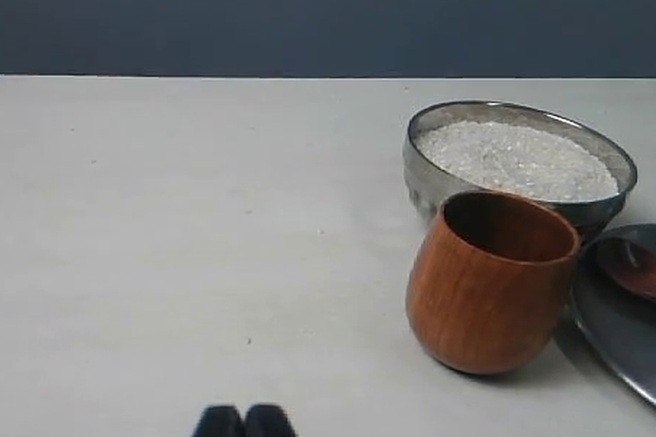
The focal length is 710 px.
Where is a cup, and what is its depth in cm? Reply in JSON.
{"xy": [489, 280], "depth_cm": 32.6}
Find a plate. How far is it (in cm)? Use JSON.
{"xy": [648, 344], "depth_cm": 38.5}
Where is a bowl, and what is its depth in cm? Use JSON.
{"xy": [431, 185], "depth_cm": 42.3}
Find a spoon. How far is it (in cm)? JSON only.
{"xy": [629, 262], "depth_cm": 43.7}
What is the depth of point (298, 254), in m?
0.447
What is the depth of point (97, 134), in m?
0.558
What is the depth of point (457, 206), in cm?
36.6
